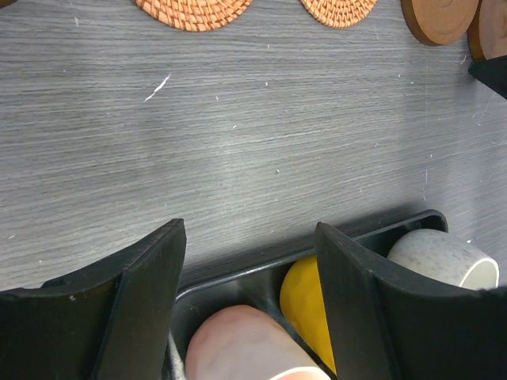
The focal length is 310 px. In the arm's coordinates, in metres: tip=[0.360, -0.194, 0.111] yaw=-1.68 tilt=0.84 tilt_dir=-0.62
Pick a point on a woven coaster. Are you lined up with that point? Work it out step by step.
Woven coaster: at (187, 15)
Going straight down, the gripper lands at: (190, 194)
Gap right in the image ≈ -0.002 m
Gap up in the image ≈ 0.119 m
Image right, in the arm's axes = (cos(yaw), sin(yaw)) = (cos(-1.68), sin(-1.68)) = (-0.109, -0.994)
Image up, in the arm's axes = (-sin(yaw), cos(yaw)) = (0.994, -0.109)
Move = gap right · image right + gap up · image up = -0.002 · (-0.109, -0.994) + 0.119 · (0.994, -0.109) = (0.119, -0.011) m
New position = tip + move = (0.360, -0.194) + (0.119, -0.011) = (0.479, -0.205) m
Length of the move = √(0.119² + (-0.011)²) = 0.120 m
Lined up (within 0.02 m)? 0.120 ≥ 0.02, so no
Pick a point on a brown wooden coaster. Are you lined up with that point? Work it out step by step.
Brown wooden coaster: at (488, 28)
Going straight down, the gripper lands at: (190, 194)
Gap right in the image ≈ 0.338 m
Gap up in the image ≈ 0.165 m
Image right, in the arm's axes = (cos(yaw), sin(yaw)) = (cos(-1.68), sin(-1.68)) = (-0.109, -0.994)
Image up, in the arm's axes = (-sin(yaw), cos(yaw)) = (0.994, -0.109)
Move = gap right · image right + gap up · image up = 0.338 · (-0.109, -0.994) + 0.165 · (0.994, -0.109) = (0.127, -0.354) m
New position = tip + move = (0.360, -0.194) + (0.127, -0.354) = (0.487, -0.548) m
Length of the move = √(0.127² + (-0.354)²) = 0.376 m
Lined up (within 0.02 m)? 0.376 ≥ 0.02, so no
